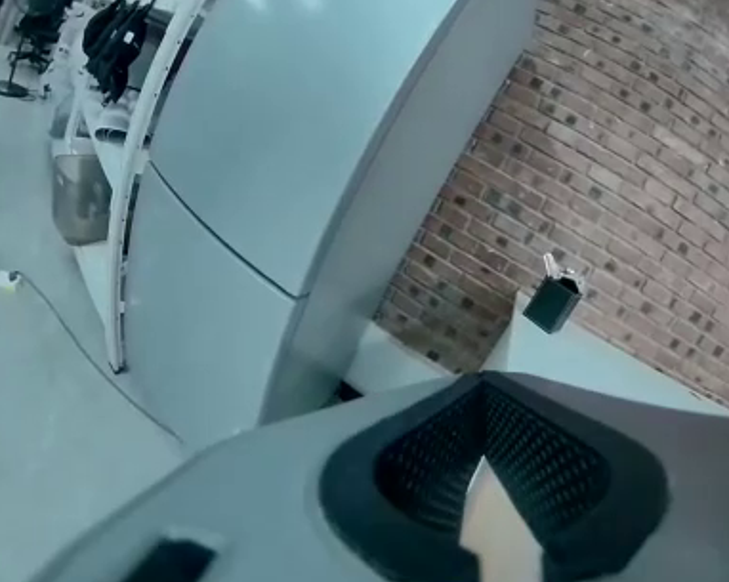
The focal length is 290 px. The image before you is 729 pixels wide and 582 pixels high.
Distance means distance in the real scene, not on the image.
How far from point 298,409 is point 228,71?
2.556ft

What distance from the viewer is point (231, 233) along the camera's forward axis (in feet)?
1.59

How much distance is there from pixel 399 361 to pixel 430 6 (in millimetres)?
1031

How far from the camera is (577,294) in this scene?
551mm

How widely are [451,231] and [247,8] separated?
0.80m

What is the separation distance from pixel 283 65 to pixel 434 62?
233 mm

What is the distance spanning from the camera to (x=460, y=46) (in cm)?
34.6

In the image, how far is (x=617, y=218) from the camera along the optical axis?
63.0cm

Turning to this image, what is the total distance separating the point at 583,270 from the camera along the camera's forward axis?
0.72 metres

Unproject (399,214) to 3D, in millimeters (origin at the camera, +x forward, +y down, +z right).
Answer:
(649, -174, 75)

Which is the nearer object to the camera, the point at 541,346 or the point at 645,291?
the point at 541,346

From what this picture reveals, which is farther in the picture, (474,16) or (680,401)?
(680,401)

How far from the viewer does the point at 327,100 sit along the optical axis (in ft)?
1.18

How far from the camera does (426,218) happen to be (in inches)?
36.99

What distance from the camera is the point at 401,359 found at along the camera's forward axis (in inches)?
42.28

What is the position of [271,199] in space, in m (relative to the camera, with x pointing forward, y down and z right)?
(0.433, -0.130, -0.142)

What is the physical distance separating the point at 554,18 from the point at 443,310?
1.12m

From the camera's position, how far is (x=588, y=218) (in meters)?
0.68

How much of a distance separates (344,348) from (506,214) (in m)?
0.66

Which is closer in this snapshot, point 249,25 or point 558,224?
point 249,25

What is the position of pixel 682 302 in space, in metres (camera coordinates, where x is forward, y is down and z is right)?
(0.571, 0.098, 0.993)
